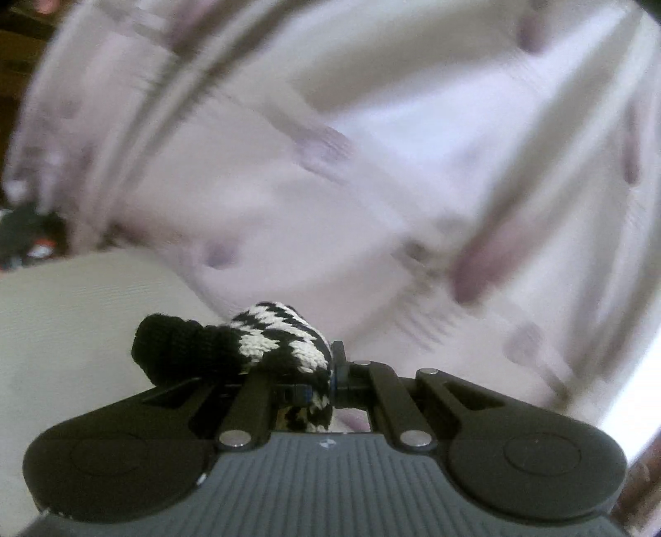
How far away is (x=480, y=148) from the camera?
1.354ft

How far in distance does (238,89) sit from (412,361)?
487 millimetres

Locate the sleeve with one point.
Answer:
(265, 347)

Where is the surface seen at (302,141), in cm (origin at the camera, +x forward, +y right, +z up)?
(42.9, -3.7, 19.9)

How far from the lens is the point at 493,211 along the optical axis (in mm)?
400

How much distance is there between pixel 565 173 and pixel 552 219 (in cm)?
7.8

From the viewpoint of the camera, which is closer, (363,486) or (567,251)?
(363,486)

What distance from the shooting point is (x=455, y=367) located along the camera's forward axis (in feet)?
1.588

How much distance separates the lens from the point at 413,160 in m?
0.438

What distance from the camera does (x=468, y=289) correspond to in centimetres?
39.9

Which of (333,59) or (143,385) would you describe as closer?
(143,385)

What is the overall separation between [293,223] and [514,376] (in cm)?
48.6

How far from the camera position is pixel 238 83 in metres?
0.364

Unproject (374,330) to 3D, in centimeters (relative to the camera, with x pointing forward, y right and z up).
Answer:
(46.7, 7.1, -8.4)

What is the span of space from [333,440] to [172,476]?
3.5 cm

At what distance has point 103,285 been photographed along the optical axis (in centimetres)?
34.9

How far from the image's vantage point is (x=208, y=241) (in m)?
0.498

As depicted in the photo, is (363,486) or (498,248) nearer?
(363,486)
